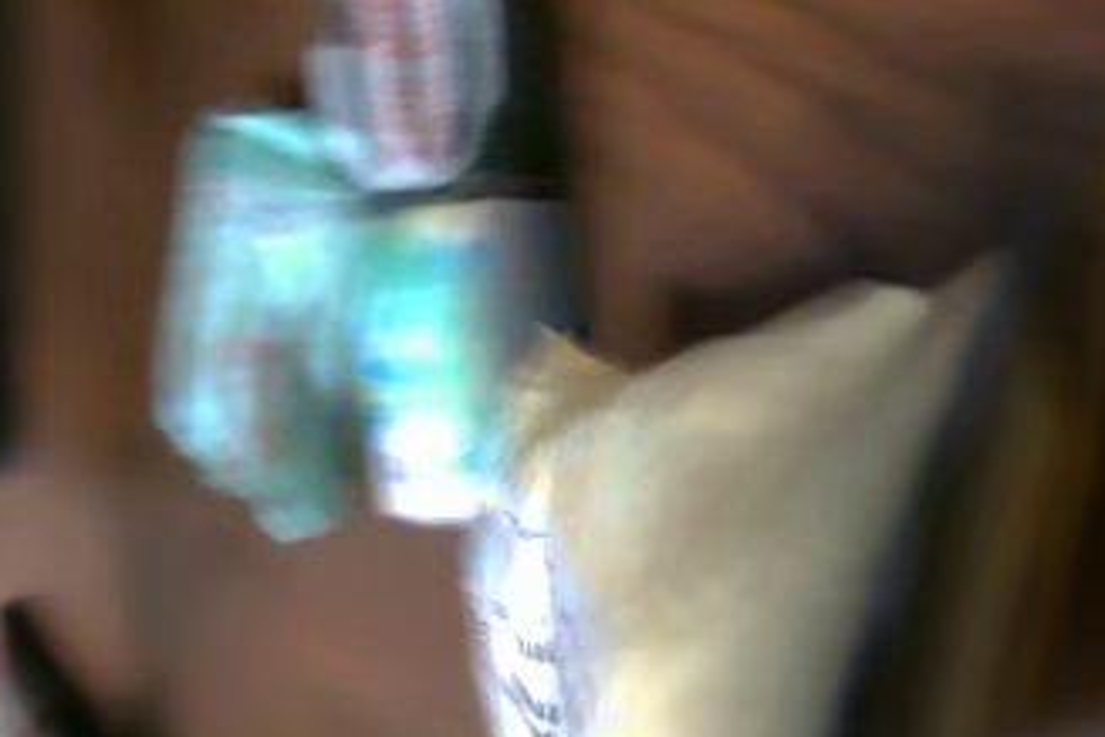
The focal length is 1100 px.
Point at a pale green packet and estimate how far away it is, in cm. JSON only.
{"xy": [255, 393], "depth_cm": 32.1}
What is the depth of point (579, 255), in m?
0.25
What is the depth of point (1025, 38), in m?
0.17
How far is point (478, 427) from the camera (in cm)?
25.0
